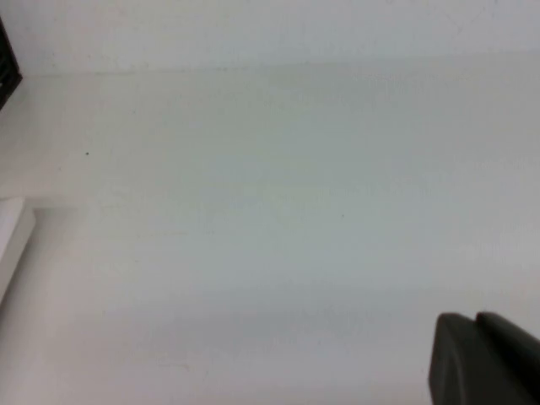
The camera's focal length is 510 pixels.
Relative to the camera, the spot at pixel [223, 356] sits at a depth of 29 cm.
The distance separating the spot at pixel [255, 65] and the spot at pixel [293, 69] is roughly 4 cm.
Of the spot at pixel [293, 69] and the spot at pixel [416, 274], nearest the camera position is the spot at pixel [416, 274].
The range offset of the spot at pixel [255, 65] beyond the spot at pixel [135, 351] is 25 cm.
